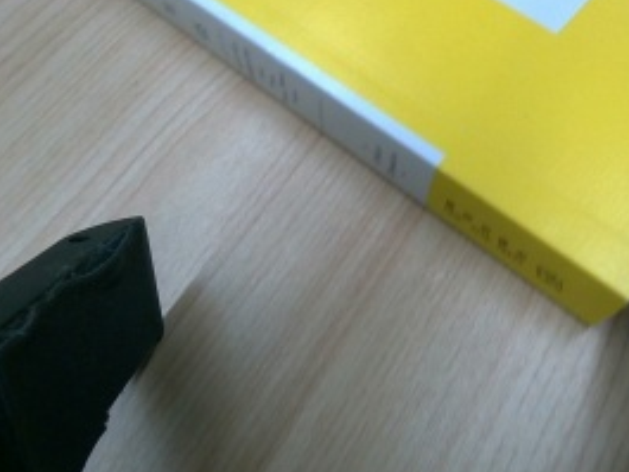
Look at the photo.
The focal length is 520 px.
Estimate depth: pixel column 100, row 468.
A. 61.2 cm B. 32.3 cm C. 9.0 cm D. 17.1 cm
C.
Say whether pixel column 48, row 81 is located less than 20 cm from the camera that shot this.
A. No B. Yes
B.
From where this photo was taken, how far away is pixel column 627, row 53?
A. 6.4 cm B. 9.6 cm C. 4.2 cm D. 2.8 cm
B.
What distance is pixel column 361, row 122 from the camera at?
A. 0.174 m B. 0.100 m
B.
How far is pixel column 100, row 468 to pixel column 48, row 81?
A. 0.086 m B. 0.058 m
A.
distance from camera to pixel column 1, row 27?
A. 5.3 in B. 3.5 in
A.
